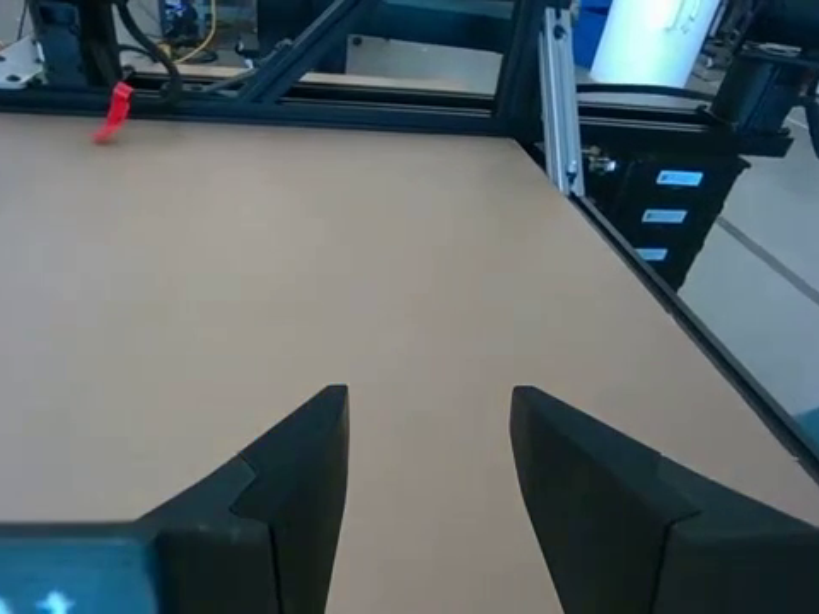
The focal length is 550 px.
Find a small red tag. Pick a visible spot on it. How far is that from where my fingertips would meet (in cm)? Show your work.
Where the fingertips would meet: at (433, 409), depth ≈ 11.0 cm
Small red tag: at (118, 104), depth ≈ 41.0 cm
Ahead = object depth − fingertip depth = 41.0 − 11.0 = 30.0 cm
Right of the fingertips ≈ -20.7 cm
Down from the fingertips ≈ -17.5 cm
Distance = √(ahead² + right² + down²) = √(30.0² + (-20.7)² + (-17.5)²) = 40.4 cm
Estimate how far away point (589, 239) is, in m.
0.37
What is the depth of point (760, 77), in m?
0.48
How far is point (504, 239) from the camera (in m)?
0.36
